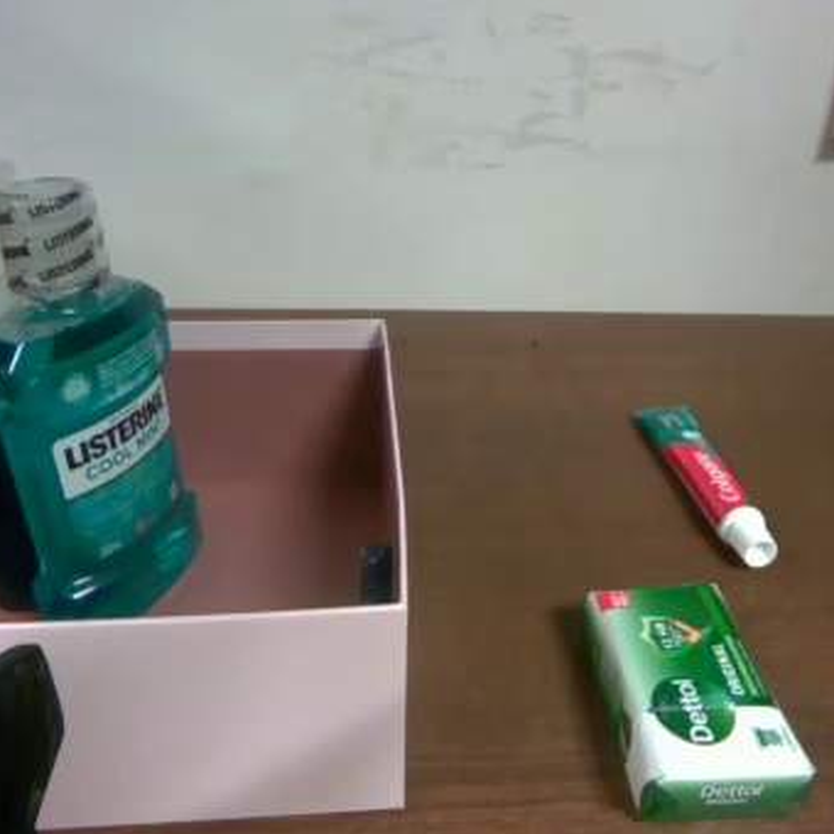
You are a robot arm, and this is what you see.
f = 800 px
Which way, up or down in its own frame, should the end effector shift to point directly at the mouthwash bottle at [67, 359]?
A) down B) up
A
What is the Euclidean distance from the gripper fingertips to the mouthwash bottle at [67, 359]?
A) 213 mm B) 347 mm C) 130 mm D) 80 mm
A
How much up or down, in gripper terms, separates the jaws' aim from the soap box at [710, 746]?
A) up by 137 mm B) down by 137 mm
B
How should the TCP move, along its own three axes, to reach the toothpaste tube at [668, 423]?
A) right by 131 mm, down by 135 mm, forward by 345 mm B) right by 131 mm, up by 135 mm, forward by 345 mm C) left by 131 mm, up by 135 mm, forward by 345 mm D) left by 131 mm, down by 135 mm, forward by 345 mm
A
